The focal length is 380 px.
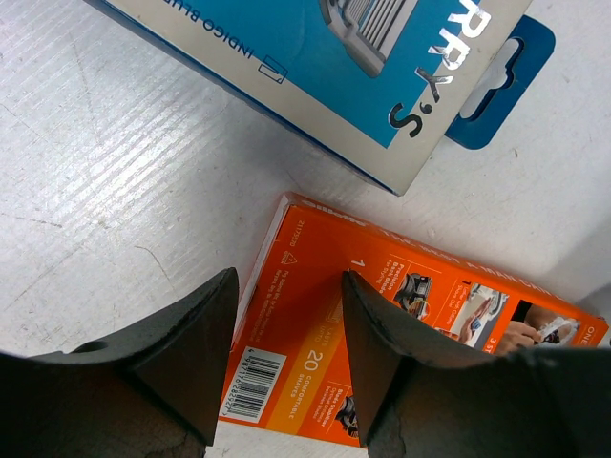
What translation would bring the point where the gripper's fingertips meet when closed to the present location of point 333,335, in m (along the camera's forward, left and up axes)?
(0.007, -0.018, -0.025)

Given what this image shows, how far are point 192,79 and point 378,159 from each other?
0.251 ft

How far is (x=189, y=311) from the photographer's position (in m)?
0.098

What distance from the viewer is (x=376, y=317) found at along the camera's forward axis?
3.73 inches

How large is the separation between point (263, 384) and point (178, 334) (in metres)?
0.084

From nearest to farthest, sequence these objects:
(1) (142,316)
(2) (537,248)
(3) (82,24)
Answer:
(3) (82,24), (1) (142,316), (2) (537,248)

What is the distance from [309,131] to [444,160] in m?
0.078

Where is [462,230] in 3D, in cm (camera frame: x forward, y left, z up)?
(18.1, -7.7, 0.1)

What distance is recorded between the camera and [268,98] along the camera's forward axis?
0.382 ft

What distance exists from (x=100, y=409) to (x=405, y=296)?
0.126 meters

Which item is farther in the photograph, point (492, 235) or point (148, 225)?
point (492, 235)

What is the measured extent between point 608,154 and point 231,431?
0.234m

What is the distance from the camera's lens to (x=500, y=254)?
0.189m

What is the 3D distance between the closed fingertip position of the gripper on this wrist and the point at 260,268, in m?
0.013

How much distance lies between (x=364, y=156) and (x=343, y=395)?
4.15 inches

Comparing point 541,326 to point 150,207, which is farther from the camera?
point 541,326

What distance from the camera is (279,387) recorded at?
0.158 metres

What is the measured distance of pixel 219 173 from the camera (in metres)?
0.153

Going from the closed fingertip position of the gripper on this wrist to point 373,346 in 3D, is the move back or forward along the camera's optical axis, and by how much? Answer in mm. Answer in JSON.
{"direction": "back", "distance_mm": 66}

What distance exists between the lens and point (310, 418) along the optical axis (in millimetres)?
166

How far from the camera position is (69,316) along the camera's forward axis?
159 mm

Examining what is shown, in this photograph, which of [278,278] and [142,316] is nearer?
[278,278]

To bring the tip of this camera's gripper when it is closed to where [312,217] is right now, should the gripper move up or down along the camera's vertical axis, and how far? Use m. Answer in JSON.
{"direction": "up", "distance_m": 0.023}

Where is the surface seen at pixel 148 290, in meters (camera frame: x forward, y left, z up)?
(0.162, 0.067, -0.025)

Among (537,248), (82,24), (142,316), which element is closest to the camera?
(82,24)

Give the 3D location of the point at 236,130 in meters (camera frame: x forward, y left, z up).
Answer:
(0.149, 0.027, 0.041)

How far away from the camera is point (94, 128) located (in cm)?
14.0
